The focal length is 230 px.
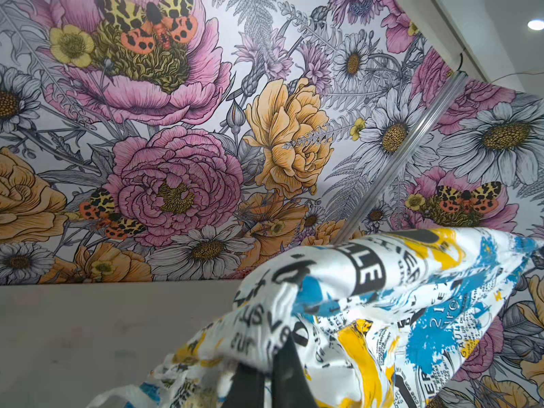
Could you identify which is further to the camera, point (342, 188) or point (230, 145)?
point (342, 188)

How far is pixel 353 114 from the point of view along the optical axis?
2.283 feet

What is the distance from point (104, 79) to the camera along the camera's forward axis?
41.6cm

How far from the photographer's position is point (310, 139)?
27.01 inches

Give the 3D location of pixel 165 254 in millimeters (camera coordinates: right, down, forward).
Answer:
(-328, 144, 708)

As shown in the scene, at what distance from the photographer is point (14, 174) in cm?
44.3

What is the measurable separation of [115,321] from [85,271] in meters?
0.158

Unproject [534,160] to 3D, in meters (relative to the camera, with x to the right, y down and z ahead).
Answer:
(0.684, -0.106, 0.600)

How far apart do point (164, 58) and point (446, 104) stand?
86.7 cm

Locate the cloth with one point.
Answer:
(358,303)

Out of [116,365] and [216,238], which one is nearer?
[116,365]

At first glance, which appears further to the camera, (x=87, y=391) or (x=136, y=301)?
(x=136, y=301)

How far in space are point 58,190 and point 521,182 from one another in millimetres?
1135

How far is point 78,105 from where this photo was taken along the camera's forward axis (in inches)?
16.64

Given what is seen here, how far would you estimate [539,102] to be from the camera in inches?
23.61

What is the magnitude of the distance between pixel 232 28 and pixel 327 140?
0.392 meters

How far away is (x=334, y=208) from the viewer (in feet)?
3.025

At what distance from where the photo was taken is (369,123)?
74.3cm
